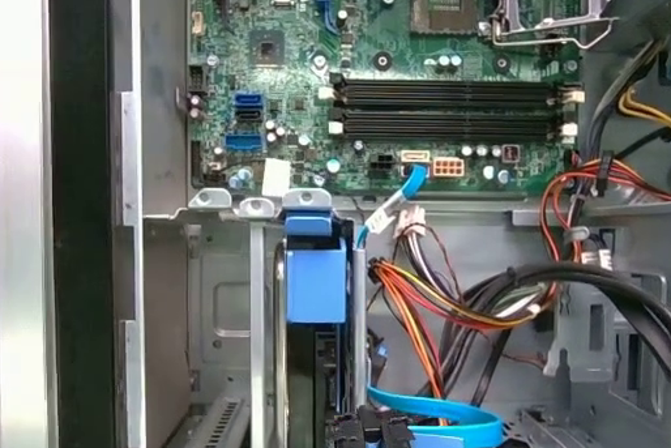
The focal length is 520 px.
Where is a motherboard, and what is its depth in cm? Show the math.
Position in the image: (347, 64)
Endpoints: (188, 65), (578, 65)
Apparent size = 578 - 188 = 390 px
Physical size: about 24.2 cm
Depth = focal length * physical size / apparent size = 520 * 24.2 / 390 = 32.3 cm
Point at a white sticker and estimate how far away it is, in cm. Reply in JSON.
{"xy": [277, 169], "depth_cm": 27.3}
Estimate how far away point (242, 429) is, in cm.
27.8
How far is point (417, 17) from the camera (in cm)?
31.8
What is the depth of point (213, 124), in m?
0.319
